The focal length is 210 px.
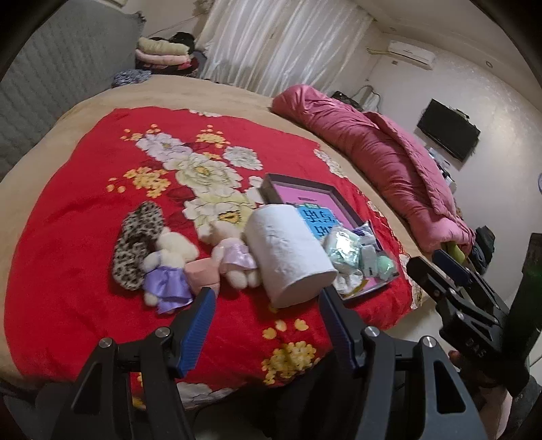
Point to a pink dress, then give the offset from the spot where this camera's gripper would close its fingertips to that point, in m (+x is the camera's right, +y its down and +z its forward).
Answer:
(234, 257), offset (-0.042, -0.009, 0.122)

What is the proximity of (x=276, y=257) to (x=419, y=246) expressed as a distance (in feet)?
2.25

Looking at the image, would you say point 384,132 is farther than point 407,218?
Yes

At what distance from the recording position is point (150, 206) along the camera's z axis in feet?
0.80

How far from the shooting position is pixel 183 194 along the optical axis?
339 mm

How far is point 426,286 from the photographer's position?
125 millimetres

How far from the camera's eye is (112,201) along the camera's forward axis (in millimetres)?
258

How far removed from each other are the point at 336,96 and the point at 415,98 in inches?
53.79

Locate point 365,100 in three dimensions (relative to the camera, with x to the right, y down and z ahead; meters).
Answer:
(1.622, -2.288, 2.656)

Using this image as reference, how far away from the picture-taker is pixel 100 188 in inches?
10.17

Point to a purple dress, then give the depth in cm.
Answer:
[166,270], 20.8 cm

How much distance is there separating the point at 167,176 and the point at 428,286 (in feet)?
1.39

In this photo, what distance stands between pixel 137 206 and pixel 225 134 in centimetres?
41.5

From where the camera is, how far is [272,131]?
2.456ft

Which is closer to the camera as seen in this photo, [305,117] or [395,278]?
[395,278]

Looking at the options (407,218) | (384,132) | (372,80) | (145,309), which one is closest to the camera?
(145,309)

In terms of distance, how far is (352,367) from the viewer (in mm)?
62

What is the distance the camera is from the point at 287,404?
0.27 m

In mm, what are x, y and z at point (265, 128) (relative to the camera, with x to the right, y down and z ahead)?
(-12, -428, 744)

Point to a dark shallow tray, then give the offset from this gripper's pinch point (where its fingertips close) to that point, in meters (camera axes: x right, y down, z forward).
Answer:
[271, 181], offset (0.006, -0.147, 0.283)

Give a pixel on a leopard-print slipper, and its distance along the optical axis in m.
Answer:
[136,244], 0.208 m

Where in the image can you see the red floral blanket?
[78,210]
